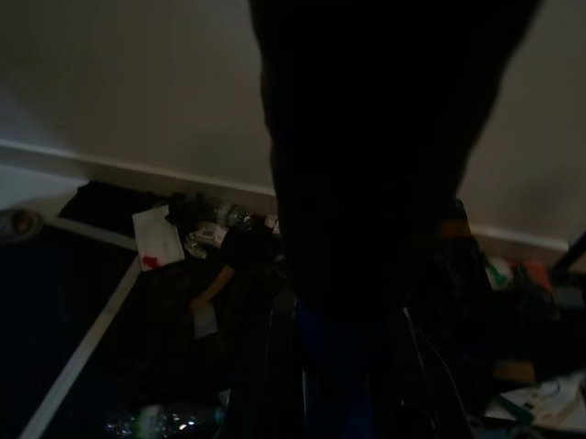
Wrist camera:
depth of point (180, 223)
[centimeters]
~92.6cm
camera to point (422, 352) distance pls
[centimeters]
~7.2cm
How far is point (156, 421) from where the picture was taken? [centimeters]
~63.4cm
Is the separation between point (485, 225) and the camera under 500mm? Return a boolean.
False
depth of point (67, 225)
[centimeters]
~97.4cm
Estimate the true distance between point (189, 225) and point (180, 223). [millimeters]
~22mm
